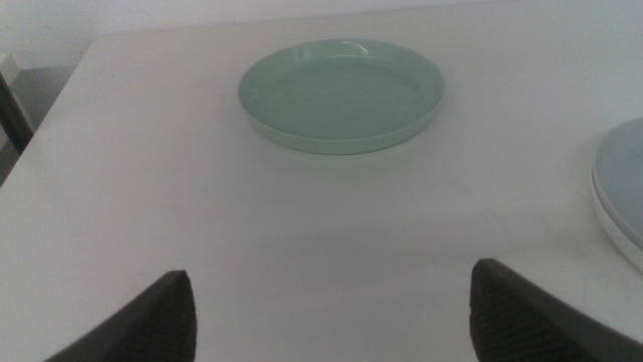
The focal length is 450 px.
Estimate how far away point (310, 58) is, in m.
0.483
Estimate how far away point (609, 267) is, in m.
0.264
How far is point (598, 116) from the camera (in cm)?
38.7
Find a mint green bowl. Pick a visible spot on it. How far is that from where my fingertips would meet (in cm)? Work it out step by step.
Where the fingertips would meet: at (340, 292), depth ≈ 11.9 cm
Mint green bowl: at (342, 95), depth ≈ 43.3 cm
Forward = object depth - fingertip depth = 43.3 - 11.9 = 31.4 cm
Right of the fingertips ≈ 1.1 cm
Down from the fingertips ≈ -11.3 cm
Straight-line distance = √(forward² + right² + down²) = √(31.4² + 1.1² + (-11.3)²) = 33.4 cm
